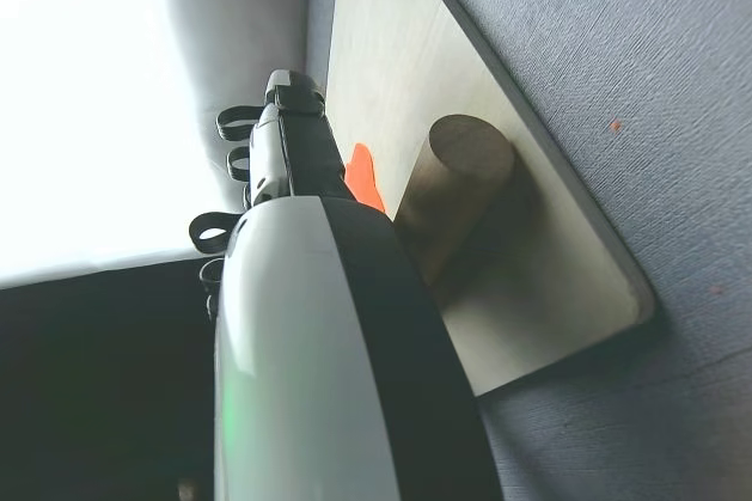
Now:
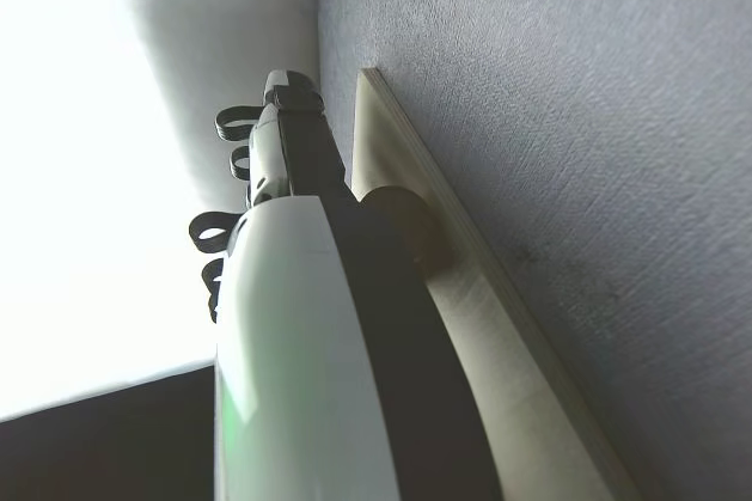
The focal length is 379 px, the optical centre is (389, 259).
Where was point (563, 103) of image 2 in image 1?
out of view
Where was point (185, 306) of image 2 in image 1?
[156, 183]
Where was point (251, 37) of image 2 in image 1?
out of view
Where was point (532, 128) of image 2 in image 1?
out of view
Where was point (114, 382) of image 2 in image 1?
[75, 267]
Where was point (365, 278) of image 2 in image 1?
on the gripper
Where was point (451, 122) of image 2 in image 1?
out of view
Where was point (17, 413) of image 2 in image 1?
out of view
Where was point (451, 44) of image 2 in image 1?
out of view
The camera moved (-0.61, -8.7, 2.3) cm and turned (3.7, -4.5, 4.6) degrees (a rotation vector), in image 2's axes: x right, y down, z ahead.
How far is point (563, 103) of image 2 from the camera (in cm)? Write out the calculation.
In image 1: out of view, so can't triangulate
Depth by eye: about 7.5 cm
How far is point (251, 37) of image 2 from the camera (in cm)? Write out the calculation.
In image 1: out of view, so can't triangulate
Depth by eye: about 21.5 cm
